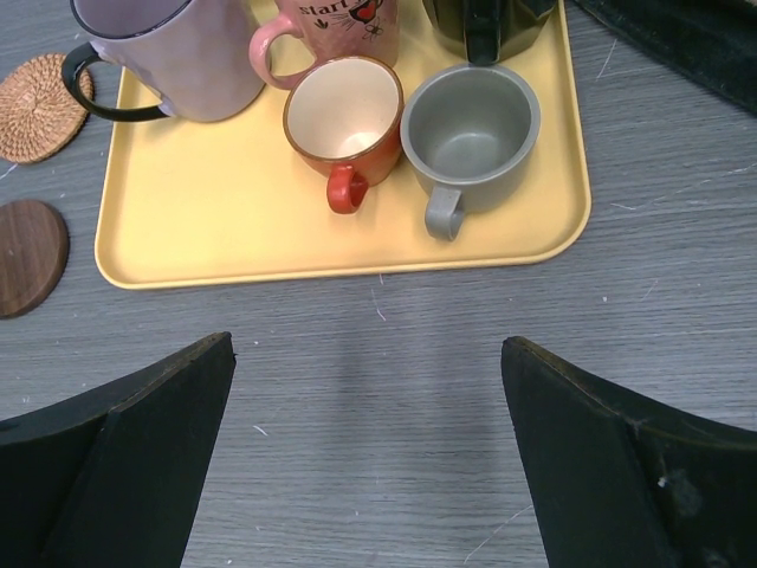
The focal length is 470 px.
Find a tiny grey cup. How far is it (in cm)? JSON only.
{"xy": [471, 121], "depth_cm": 26.0}
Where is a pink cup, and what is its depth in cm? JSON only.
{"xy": [337, 28], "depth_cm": 24.2}
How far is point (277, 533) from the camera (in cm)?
24.9
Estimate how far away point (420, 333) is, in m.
0.258
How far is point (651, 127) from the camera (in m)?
0.259
